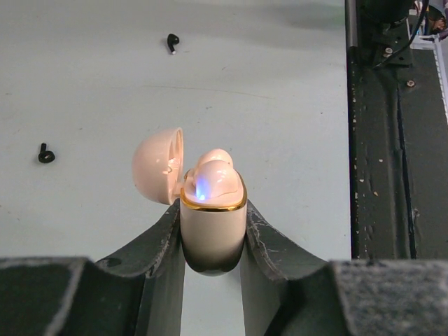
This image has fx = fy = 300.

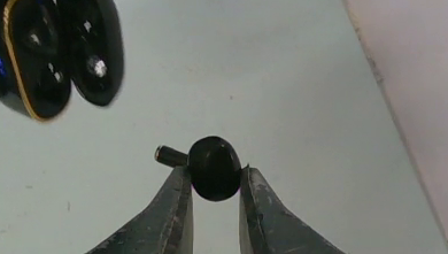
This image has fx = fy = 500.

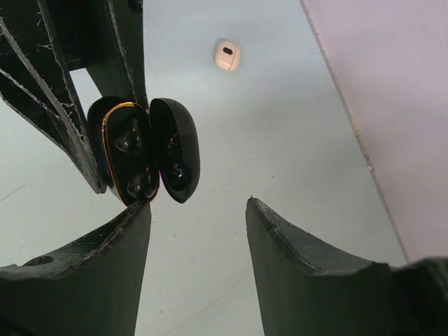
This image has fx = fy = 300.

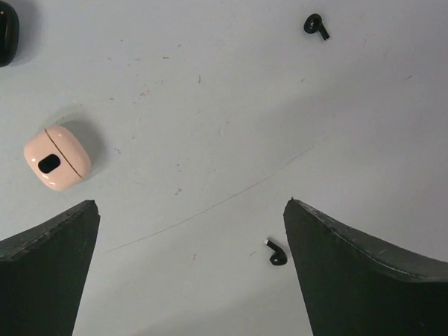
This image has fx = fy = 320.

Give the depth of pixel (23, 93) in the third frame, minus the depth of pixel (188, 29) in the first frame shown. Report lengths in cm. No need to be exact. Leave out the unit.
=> -31
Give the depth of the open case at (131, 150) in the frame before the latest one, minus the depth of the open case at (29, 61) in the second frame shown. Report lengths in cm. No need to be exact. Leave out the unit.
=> -4
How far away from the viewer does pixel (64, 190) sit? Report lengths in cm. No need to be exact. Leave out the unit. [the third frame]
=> 39
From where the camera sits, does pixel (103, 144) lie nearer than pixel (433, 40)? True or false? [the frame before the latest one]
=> True
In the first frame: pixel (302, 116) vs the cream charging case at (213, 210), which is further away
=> pixel (302, 116)
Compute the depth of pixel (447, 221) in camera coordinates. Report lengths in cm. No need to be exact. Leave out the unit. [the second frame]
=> 72
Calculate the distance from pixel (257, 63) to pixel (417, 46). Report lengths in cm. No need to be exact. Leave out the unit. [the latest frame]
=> 19
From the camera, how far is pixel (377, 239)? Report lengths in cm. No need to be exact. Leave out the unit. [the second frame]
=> 63
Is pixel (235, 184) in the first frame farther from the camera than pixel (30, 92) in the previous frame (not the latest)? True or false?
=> False
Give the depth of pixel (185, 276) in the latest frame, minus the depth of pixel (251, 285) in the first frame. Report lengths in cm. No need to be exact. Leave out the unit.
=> 23
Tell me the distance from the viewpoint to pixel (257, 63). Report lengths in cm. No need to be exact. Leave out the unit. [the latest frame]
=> 32
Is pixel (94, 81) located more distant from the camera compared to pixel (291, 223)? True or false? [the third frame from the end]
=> True
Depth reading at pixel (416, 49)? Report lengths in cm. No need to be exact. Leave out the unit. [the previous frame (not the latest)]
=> 56
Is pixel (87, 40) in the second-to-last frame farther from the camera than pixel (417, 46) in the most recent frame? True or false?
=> False
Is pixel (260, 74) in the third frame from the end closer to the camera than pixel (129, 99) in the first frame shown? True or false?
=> False
